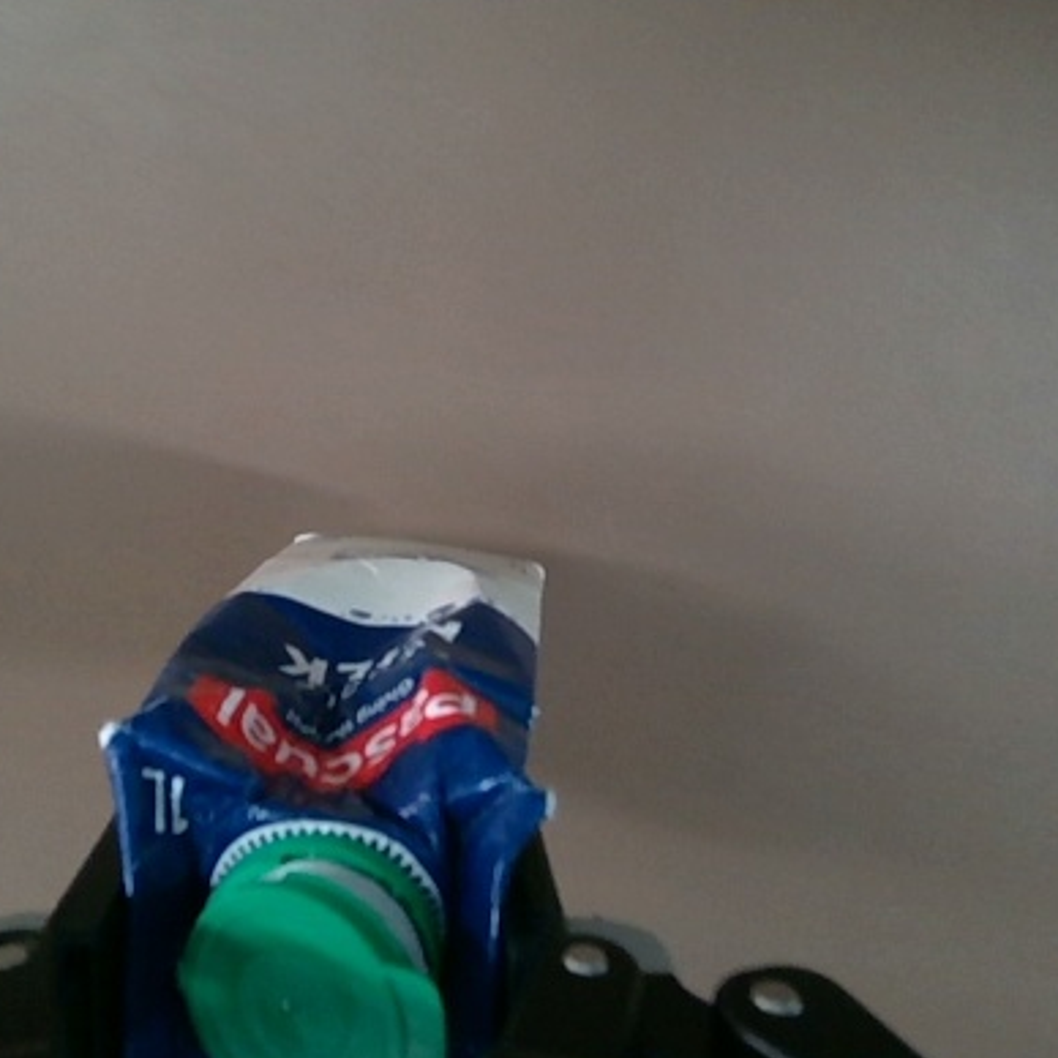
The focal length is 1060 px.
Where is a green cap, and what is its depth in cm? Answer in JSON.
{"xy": [314, 999], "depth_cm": 11.6}
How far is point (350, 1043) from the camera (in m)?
0.116
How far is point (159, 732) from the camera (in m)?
0.132
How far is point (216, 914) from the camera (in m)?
0.118
